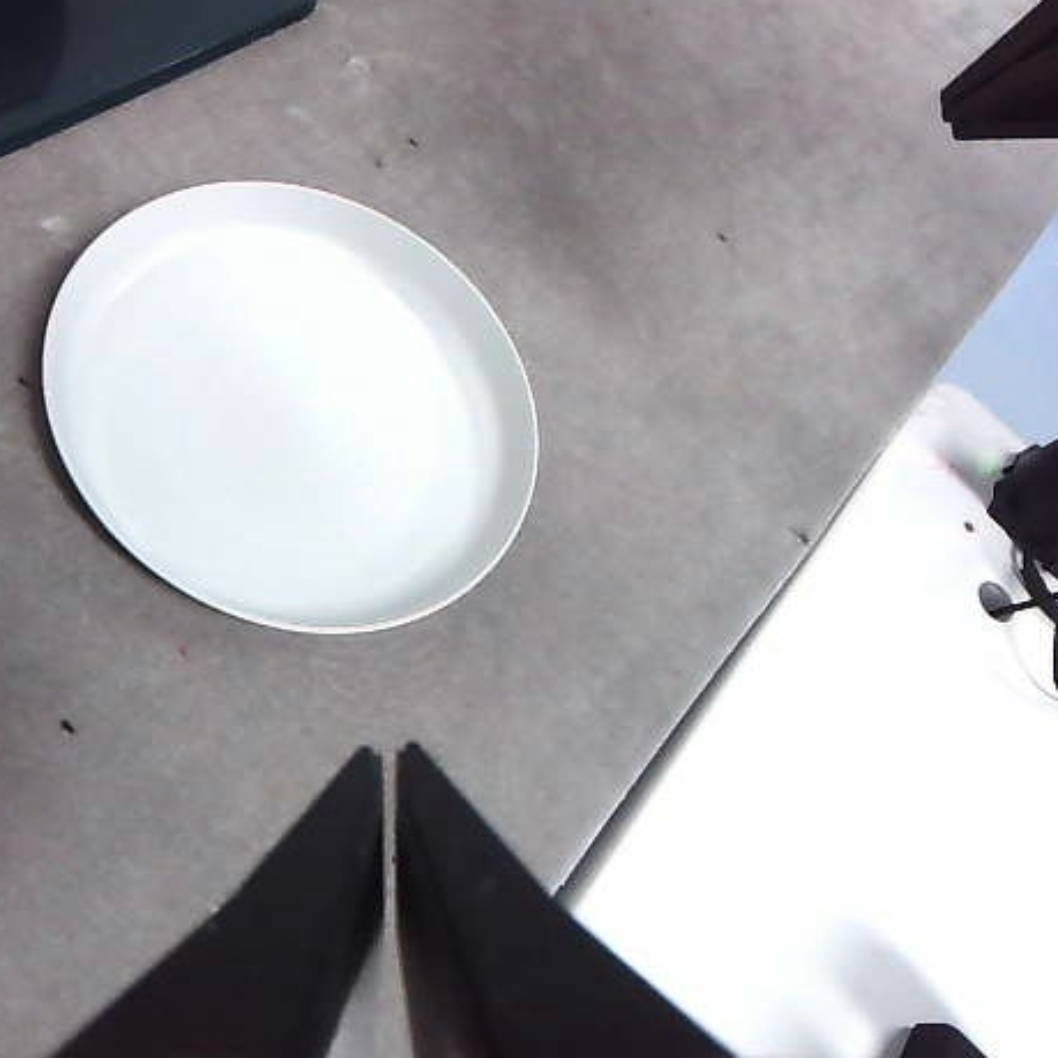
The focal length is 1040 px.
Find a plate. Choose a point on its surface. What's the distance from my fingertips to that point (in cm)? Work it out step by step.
Where the fingertips would meet: at (399, 775), depth ~ 12.3 cm
Plate: at (289, 397), depth ~ 39.7 cm
Ahead = object depth - fingertip depth = 39.7 - 12.3 = 27.4 cm
Right of the fingertips ~ -4.0 cm
Down from the fingertips ~ -7.8 cm
Distance = sqrt(ahead**2 + right**2 + down**2) = sqrt(27.4**2 + (-4.0)**2 + (-7.8)**2) = 28.8 cm
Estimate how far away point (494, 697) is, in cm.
38.2
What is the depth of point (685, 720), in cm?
40.9
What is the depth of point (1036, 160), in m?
0.665
